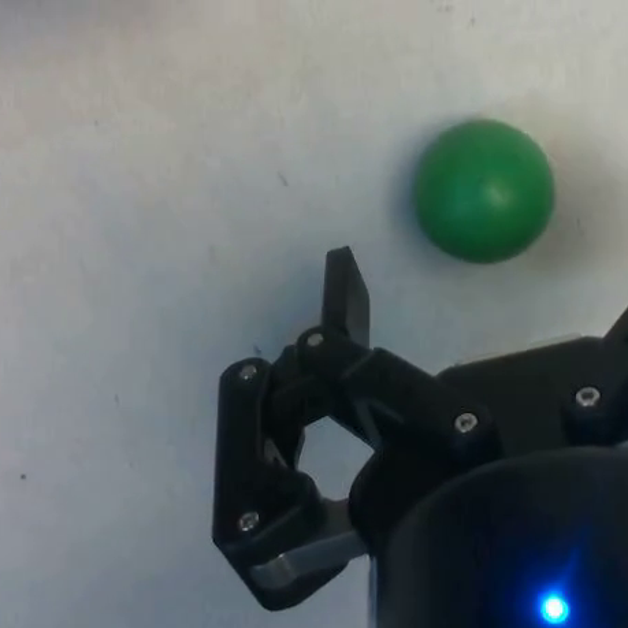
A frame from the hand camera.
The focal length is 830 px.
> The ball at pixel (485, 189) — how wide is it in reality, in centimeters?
4.3
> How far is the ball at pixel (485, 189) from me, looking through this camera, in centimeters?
23.8
